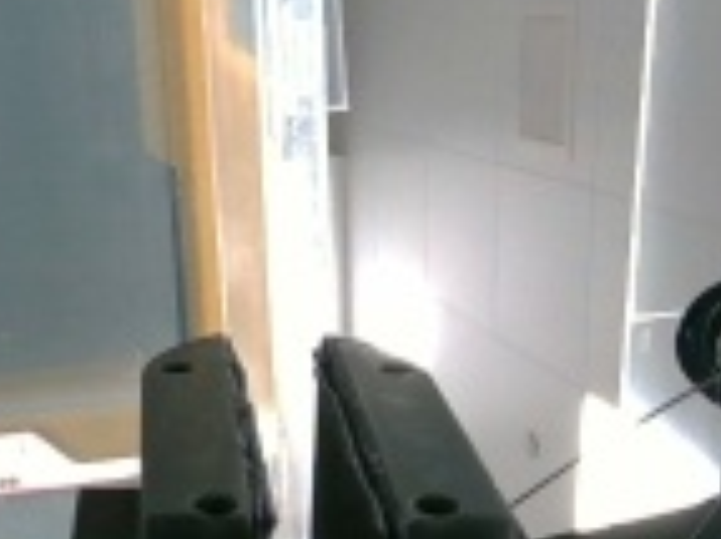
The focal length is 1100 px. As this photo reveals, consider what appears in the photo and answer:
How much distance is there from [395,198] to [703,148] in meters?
1.333

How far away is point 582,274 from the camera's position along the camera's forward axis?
96.46 inches

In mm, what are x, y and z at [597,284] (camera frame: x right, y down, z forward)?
(481, 37, 2400)

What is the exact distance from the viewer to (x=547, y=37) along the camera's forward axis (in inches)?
98.78

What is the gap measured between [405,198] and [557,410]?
0.862 metres

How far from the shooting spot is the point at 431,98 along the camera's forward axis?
3.041 m

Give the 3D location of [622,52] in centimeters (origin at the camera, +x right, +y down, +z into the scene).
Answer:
(49.3, -41.4, 227.4)

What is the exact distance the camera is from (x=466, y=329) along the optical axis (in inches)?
116.59

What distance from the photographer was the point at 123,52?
0.629ft

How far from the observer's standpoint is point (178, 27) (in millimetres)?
191

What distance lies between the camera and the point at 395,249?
3.292 meters

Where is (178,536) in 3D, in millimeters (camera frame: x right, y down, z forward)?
(-13, 20, 79)

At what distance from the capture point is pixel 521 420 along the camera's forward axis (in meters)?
2.735

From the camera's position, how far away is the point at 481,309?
9.439 ft
